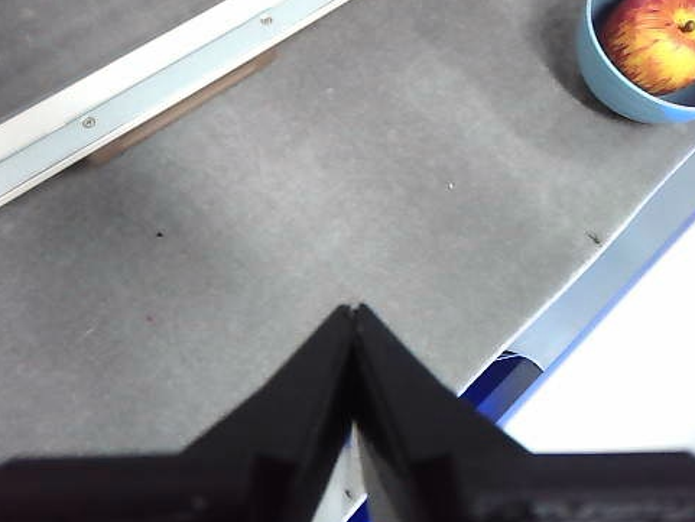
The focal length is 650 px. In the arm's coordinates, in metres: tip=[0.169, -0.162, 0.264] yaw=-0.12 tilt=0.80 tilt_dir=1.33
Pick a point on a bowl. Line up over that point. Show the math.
Bowl: at (623, 88)
Going straight down, the gripper lands at: (294, 449)
Gap right in the image ≈ 0.199 m
Gap up in the image ≈ 0.213 m
Image right, in the arm's axes = (cos(yaw), sin(yaw)) = (cos(-0.12), sin(-0.12)) = (0.993, -0.120)
Image up, in the arm's axes = (-sin(yaw), cos(yaw)) = (0.120, 0.993)
Move = gap right * image right + gap up * image up = 0.199 * (0.993, -0.120) + 0.213 * (0.120, 0.993) = (0.223, 0.188) m
Goal = tip + move = (0.169, -0.162) + (0.223, 0.188) = (0.392, 0.026) m
Distance to move = sqrt(0.223^2 + 0.188^2) = 0.292 m
Lined up before moving (within 0.02 m)? 0.292 >= 0.02, so no
